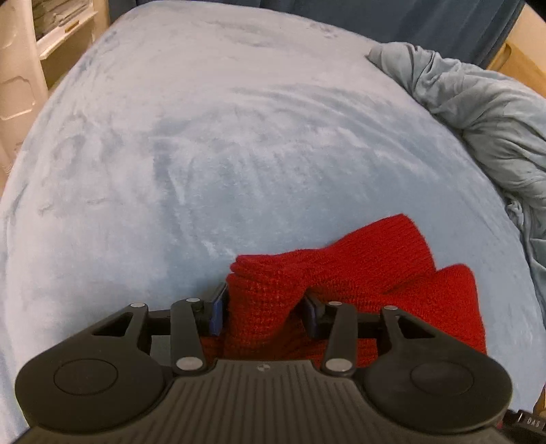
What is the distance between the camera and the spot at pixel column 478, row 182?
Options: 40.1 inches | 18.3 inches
18.3 inches
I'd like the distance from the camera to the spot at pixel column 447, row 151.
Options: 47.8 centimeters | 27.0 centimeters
47.8 centimeters
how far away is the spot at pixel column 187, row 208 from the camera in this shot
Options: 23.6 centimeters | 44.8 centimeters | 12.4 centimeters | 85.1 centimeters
23.6 centimeters
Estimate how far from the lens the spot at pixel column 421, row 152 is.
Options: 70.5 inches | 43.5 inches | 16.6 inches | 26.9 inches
16.6 inches
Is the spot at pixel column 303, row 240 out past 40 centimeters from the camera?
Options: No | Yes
No
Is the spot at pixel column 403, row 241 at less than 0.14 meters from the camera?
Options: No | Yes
No
